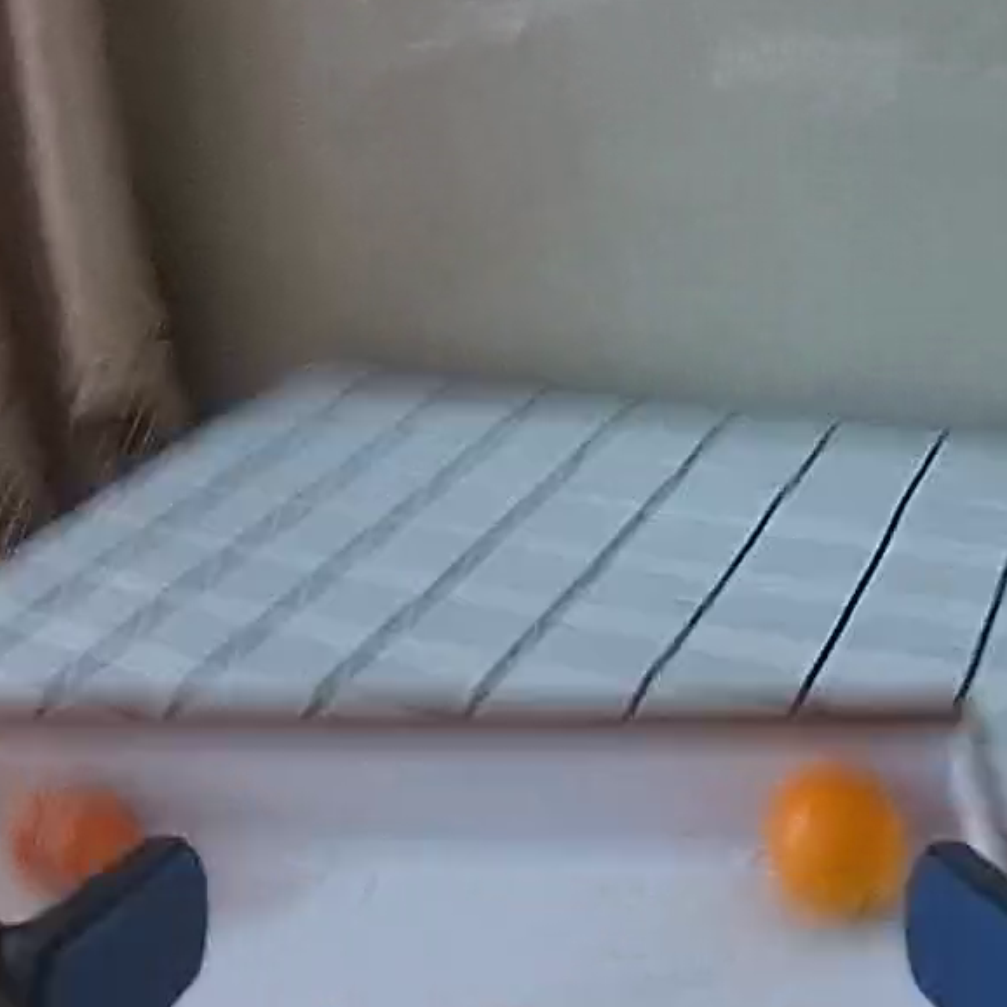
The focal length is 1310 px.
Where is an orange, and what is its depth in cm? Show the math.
Pixel: (837, 842)
Edges: (836, 763), (836, 919)
Size in pixels = 919 - 763 = 156 px
True size ≈ 3.6 cm
Distance from the camera = focal length · true size / size in pixels = 1310 · 3.6 / 156 = 30.2 cm
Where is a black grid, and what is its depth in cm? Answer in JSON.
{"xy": [614, 567], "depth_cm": 46.0}
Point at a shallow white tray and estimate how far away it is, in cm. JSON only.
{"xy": [527, 912], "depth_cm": 30.6}
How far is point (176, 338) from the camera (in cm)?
72.2
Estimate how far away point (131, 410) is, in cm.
67.3
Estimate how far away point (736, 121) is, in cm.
52.6
